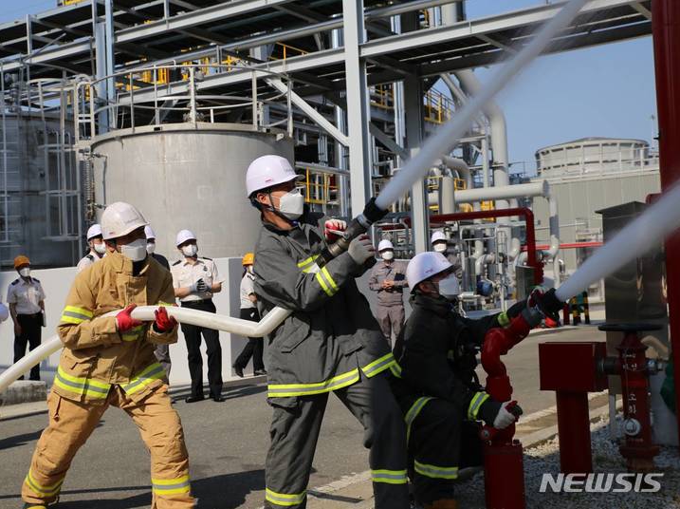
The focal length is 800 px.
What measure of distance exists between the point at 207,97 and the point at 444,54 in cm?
505

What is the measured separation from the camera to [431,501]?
14.1ft

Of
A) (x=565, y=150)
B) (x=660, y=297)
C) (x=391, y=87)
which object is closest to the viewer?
(x=660, y=297)

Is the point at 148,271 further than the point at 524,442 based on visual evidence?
No

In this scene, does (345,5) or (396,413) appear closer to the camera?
(396,413)

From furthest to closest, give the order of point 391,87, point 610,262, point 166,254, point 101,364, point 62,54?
1. point 391,87
2. point 62,54
3. point 166,254
4. point 101,364
5. point 610,262

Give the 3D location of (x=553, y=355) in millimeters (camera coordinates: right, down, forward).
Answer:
(1345, 636, 5023)

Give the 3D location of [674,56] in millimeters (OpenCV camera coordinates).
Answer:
(2090, -1234, 4975)

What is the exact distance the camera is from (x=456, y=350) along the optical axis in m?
4.84

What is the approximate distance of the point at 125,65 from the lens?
2174 cm

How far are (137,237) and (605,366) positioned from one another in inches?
117

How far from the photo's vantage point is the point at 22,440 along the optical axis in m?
7.20

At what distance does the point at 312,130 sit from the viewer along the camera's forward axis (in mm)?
26907

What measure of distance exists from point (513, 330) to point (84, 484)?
3221 millimetres

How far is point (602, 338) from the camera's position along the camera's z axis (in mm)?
14981

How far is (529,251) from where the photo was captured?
724 inches

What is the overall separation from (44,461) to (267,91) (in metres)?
15.1

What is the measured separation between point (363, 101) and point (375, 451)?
11.6 meters

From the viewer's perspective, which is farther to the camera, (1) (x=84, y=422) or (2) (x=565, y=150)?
(2) (x=565, y=150)

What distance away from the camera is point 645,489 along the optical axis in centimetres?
472

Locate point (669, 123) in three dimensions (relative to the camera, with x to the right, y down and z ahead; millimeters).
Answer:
(2069, -820, 5010)

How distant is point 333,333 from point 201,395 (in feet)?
18.3

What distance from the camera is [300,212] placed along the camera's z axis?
406cm
